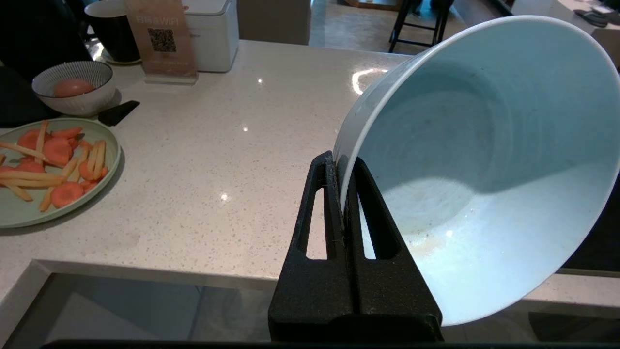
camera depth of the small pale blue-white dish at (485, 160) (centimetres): 21.0
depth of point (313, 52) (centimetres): 75.7
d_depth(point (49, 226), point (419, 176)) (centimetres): 17.3
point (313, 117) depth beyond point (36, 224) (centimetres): 19.0
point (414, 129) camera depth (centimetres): 20.1
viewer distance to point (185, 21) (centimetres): 55.1
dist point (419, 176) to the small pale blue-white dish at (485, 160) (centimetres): 4.4
